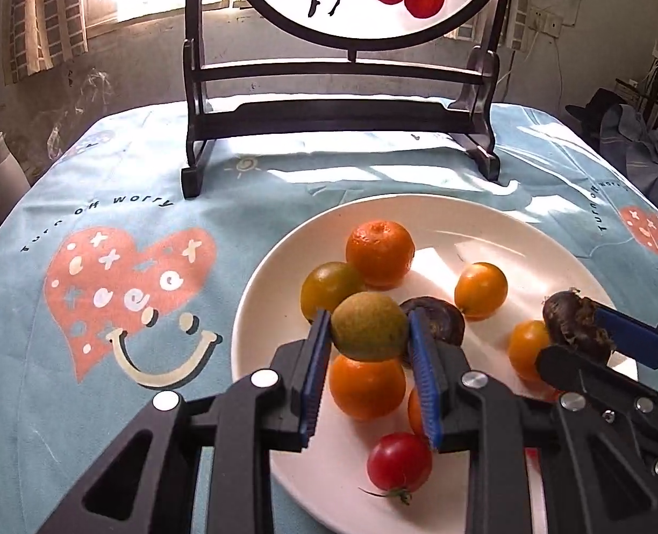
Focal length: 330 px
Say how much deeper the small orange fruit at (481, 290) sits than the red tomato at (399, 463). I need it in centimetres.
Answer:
My estimate is 6.9 cm.
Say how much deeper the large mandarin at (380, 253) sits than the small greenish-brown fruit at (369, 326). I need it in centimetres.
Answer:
My estimate is 9.4 cm.
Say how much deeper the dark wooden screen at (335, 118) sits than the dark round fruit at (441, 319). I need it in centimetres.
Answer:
My estimate is 16.9 cm.
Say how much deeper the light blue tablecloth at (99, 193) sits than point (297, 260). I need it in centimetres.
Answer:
My estimate is 7.2 cm.
